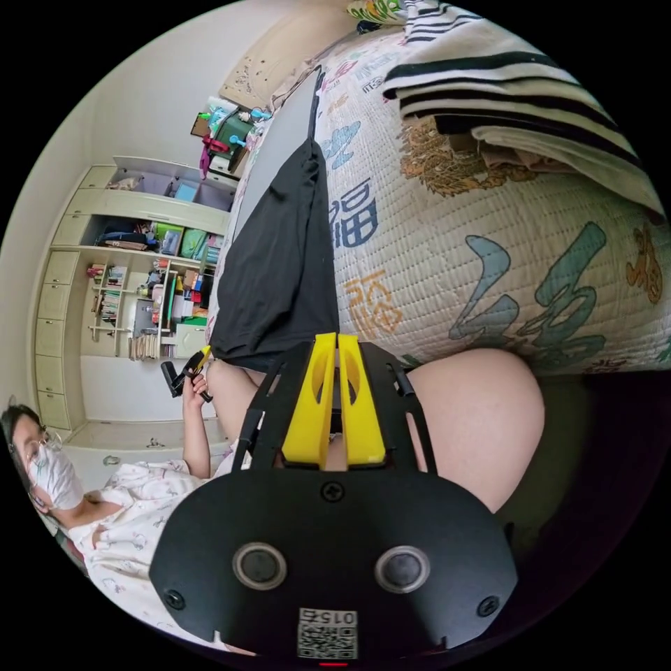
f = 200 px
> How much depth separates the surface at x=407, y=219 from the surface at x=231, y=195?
The gap is 2.32 m.
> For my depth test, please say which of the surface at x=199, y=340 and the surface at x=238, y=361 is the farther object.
The surface at x=199, y=340 is further.
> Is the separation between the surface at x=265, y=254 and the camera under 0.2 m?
No.
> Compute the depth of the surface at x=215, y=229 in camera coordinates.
Depth: 2.34 m.
